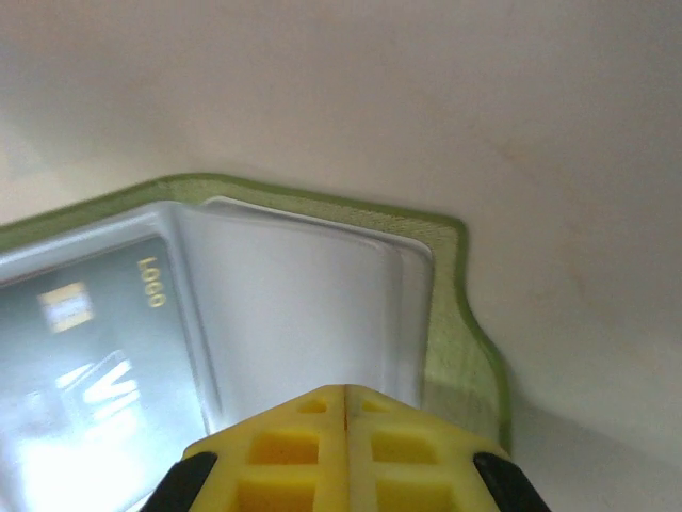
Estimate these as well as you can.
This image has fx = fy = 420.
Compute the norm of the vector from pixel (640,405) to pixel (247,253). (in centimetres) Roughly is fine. 10 centimetres
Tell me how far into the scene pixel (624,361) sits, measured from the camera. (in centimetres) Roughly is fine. 8 centimetres
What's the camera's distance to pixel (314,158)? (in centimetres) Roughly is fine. 10 centimetres
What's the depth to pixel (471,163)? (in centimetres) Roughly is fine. 8 centimetres
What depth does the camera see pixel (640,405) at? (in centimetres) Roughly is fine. 8 centimetres
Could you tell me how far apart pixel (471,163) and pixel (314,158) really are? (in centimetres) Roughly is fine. 4 centimetres
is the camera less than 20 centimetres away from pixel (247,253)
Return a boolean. True
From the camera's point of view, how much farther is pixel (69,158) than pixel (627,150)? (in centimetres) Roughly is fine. 10 centimetres
